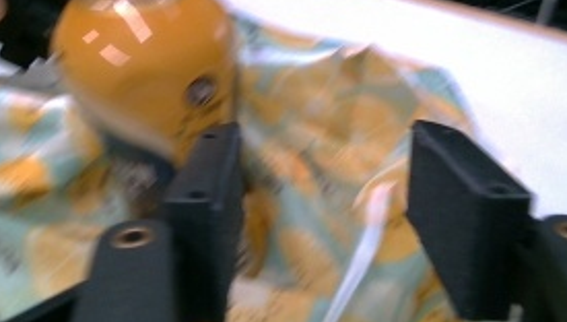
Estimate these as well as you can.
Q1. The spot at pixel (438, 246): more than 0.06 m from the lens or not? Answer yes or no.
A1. yes

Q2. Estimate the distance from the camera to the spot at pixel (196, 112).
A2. 0.140 m

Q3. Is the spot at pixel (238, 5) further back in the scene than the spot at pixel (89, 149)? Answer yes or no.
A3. yes

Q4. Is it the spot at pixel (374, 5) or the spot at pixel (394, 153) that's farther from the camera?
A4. the spot at pixel (374, 5)

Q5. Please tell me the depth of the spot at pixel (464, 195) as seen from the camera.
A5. 0.074 m

